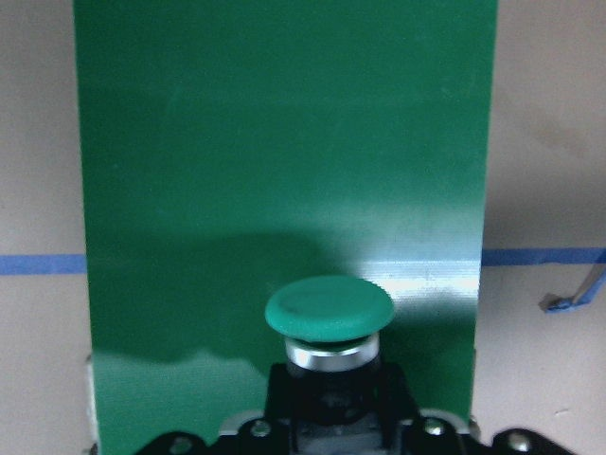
> Starting from the current fingertip position, how should the arm move in the gripper frame to reach the green-capped button seen at x=335, y=308, in metres? Just the number. Use signs: + is left and up and forward.
[0.003, 0.035, -0.019]
